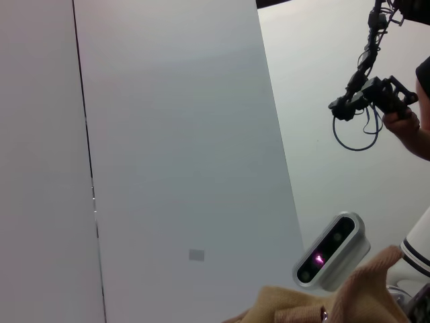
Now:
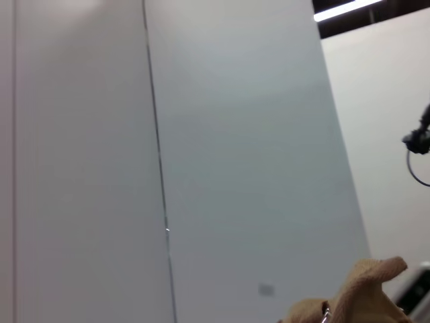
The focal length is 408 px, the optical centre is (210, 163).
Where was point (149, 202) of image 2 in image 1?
[76, 171]
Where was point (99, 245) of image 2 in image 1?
[17, 218]
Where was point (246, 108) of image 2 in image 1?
[180, 71]
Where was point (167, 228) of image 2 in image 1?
[94, 197]
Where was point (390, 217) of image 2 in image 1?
[318, 184]
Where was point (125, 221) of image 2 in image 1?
[47, 190]
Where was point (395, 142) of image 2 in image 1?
[325, 112]
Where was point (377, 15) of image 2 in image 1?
out of view
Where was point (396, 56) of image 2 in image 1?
[329, 27]
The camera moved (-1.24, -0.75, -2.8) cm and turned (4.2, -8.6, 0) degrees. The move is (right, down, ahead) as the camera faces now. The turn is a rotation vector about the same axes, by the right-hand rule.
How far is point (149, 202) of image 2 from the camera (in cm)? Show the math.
Match in image 1: (76, 171)
Lens distortion: small
Without the rotation = (76, 171) rotated by (-4.2, 8.6, 0) degrees = (141, 200)
Parallax in x = 141 - 149 = -8 px, too small to triangulate
Estimated depth ≈ 89.2 cm
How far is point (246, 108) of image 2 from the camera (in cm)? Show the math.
Match in image 1: (180, 71)
Lens distortion: small
Without the rotation = (180, 71) rotated by (-4.2, 8.6, 0) degrees = (241, 102)
Parallax in y = 102 - 108 = -6 px, too small to triangulate
Estimated depth ≈ 93.5 cm
